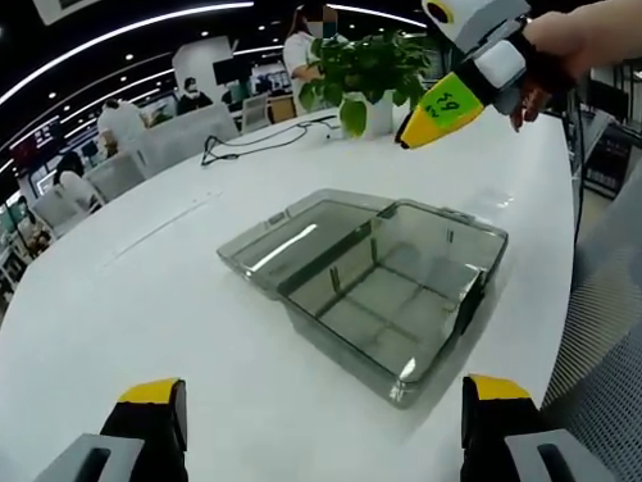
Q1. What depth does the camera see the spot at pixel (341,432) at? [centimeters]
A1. 13.3

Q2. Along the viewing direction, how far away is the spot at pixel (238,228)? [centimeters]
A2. 37.0

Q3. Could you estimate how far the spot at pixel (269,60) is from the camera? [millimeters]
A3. 4592

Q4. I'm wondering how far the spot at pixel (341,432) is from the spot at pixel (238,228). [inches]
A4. 11.8

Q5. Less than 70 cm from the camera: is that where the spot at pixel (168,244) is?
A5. yes

